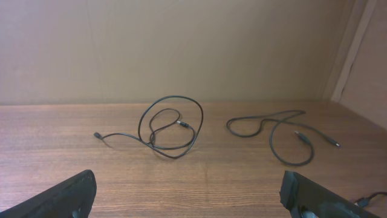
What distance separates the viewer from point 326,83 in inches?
25.48

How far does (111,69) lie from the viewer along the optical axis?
0.585 meters

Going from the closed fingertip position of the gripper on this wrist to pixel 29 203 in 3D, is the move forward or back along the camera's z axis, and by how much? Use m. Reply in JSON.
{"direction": "back", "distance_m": 0.034}

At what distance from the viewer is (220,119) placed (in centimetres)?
53.0

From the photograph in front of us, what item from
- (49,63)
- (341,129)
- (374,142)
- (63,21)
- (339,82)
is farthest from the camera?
(339,82)

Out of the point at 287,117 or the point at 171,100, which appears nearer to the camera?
the point at 287,117

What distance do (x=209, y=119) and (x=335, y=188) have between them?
303 millimetres

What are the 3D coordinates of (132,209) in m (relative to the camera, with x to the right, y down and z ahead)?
(-0.086, 0.147, 0.285)

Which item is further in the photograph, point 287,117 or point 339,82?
point 339,82

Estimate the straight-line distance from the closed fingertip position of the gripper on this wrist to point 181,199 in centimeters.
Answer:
23.2

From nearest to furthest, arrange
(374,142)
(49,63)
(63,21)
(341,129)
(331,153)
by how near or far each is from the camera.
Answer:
(331,153)
(374,142)
(341,129)
(63,21)
(49,63)

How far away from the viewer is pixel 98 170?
0.355 meters

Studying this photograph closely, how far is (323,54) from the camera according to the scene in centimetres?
60.2

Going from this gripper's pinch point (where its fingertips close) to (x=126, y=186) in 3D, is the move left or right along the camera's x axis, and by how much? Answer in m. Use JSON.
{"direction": "left", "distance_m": 0.107}

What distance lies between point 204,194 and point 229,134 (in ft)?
0.600

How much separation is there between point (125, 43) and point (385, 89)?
0.705 metres

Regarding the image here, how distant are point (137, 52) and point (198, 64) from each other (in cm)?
18.1

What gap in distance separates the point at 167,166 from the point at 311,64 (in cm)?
54.9

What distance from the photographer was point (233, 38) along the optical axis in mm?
568

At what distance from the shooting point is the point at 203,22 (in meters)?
0.544

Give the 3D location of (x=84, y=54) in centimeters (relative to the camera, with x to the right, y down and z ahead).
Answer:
(-30.9, -15.6, 56.1)

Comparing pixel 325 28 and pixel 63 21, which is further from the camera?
pixel 325 28

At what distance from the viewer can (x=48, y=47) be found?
54.7cm

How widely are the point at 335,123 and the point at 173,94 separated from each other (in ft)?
1.512

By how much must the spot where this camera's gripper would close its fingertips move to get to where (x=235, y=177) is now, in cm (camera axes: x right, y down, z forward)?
(7.8, 8.6, 25.0)

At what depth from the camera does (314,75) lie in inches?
24.87

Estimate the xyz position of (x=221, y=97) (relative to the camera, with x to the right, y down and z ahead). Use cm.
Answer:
(9.7, -3.5, 64.8)
